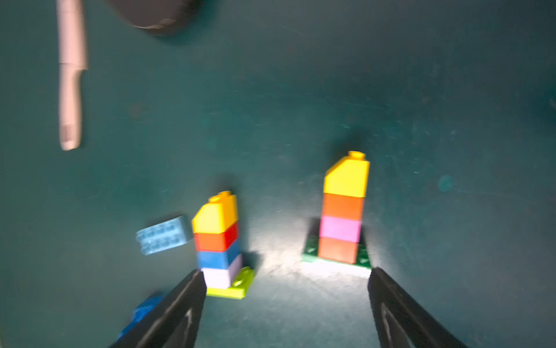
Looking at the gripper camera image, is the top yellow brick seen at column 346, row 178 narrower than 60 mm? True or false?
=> true
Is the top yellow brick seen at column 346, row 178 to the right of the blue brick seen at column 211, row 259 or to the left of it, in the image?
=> right
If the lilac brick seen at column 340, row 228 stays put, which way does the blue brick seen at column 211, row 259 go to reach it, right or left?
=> right
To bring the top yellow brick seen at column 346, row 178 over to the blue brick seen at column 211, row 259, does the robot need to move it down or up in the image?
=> down
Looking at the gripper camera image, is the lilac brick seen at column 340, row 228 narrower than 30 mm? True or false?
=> true
